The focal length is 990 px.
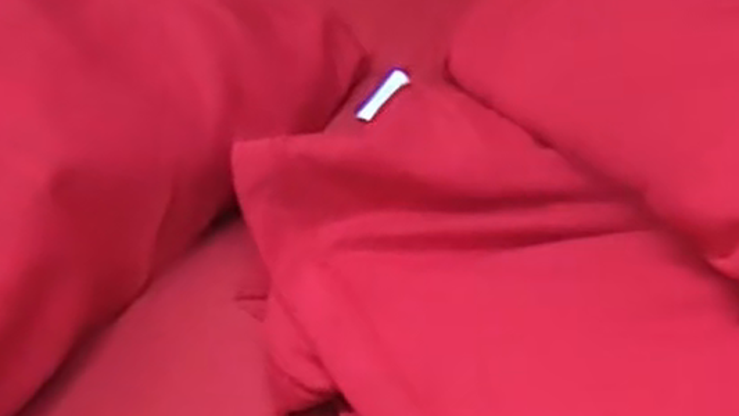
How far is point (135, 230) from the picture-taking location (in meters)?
0.50

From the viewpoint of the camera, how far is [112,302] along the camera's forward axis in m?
0.50

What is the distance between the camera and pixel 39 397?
1.565 ft

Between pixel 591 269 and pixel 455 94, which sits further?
pixel 455 94

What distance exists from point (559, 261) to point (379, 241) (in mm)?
84

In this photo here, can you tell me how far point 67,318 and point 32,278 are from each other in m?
0.03

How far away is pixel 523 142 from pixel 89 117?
0.20 meters

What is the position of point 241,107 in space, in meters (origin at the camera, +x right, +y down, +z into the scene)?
(-0.061, -0.050, 0.525)

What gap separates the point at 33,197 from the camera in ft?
1.55

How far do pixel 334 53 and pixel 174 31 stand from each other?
0.285 feet

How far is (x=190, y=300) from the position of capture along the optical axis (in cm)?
50.7

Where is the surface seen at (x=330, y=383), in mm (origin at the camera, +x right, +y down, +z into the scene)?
(-16, 77, 439)

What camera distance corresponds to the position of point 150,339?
497 millimetres

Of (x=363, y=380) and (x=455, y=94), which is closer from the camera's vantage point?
(x=363, y=380)

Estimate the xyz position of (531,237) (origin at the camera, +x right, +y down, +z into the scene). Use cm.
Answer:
(7.6, 1.4, 45.5)

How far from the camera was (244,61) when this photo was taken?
0.53m

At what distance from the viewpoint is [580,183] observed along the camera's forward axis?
45.7 centimetres

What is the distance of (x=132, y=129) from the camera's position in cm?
49.8

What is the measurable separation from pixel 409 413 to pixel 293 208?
11.6 cm

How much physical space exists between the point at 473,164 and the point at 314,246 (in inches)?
3.30
